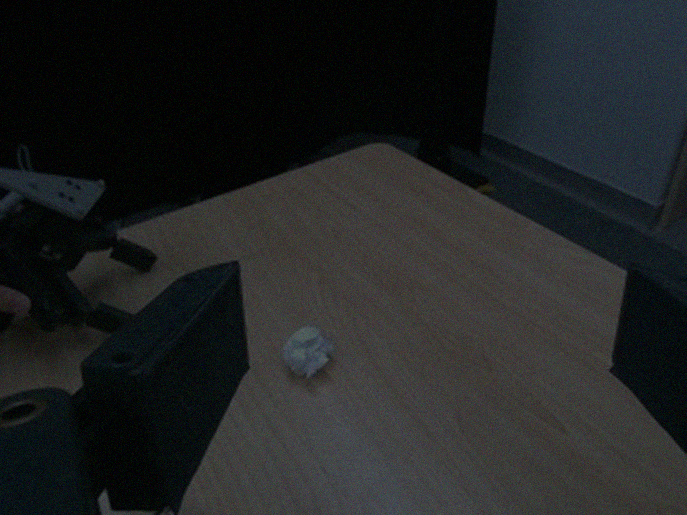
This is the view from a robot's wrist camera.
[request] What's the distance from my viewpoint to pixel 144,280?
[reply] It's roughly 515mm from the lens.
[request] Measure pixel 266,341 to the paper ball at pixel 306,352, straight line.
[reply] I'd say 62mm.
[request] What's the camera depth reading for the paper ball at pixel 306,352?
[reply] 375mm or so.
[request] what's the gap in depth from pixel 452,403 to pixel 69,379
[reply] 66mm behind.
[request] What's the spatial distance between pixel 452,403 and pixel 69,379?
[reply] My estimate is 311mm.
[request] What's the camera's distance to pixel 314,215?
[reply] 580mm.
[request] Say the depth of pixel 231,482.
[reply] Pixel 231,482 sits about 324mm away.
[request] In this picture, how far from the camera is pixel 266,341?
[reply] It's 424mm away.
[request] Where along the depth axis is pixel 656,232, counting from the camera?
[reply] 1465mm, roughly.
